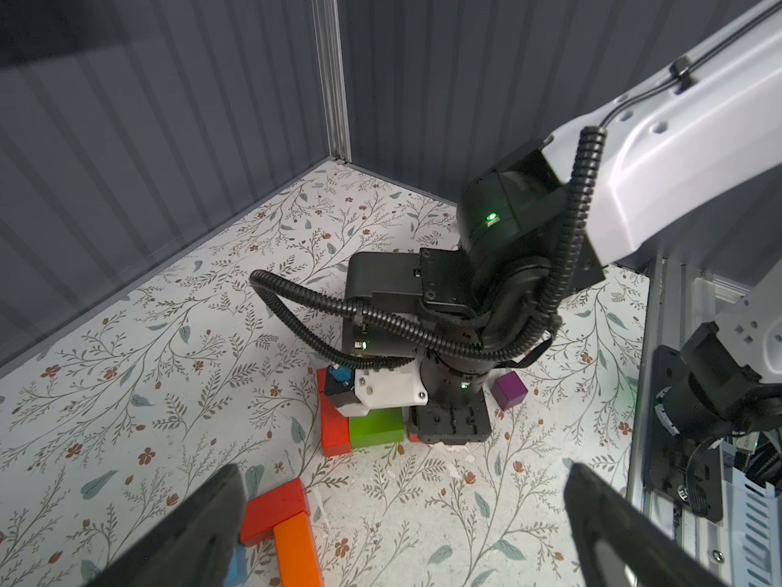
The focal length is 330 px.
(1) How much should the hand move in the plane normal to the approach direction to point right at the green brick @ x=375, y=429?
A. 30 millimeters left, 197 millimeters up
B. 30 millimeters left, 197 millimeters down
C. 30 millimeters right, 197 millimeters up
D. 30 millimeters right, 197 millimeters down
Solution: B
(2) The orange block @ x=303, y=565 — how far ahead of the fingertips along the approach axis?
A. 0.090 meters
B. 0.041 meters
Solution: A
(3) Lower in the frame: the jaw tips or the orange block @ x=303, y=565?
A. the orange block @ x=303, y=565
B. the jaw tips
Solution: A
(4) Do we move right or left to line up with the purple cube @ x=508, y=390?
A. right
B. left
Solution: A
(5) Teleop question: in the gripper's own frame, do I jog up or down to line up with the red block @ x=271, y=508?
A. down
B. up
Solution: A
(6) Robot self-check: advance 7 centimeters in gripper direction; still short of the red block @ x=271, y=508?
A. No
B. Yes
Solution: B
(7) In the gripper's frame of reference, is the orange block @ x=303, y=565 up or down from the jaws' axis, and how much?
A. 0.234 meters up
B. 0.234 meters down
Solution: B
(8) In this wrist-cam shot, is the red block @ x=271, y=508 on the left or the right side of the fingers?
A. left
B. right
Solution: A
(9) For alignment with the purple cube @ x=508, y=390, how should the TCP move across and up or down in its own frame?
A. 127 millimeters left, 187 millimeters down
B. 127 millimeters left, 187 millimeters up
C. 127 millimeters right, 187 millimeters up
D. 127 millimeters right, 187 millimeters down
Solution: D
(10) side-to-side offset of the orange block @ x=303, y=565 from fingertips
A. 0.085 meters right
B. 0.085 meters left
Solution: B
